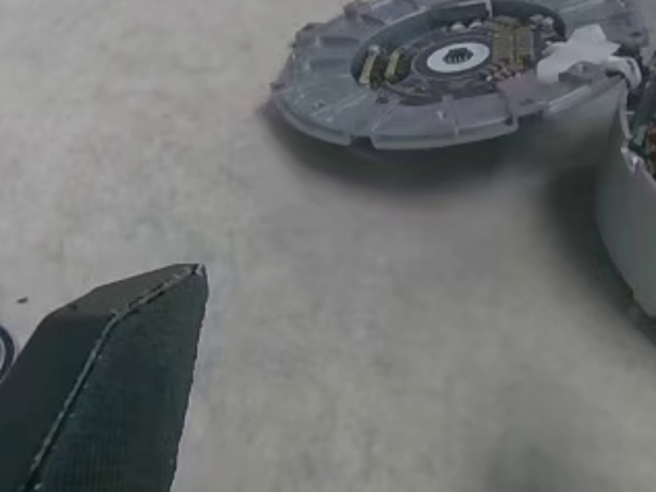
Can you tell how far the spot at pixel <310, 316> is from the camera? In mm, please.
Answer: 134 millimeters.
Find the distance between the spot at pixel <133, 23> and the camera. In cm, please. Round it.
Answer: 19 centimeters.
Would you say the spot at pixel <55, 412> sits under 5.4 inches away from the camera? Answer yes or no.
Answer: Yes.
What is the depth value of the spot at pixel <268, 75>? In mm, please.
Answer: 181 millimeters.
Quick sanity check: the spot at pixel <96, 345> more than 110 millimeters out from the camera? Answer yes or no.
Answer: No.
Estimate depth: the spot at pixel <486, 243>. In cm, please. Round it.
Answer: 15 centimeters.
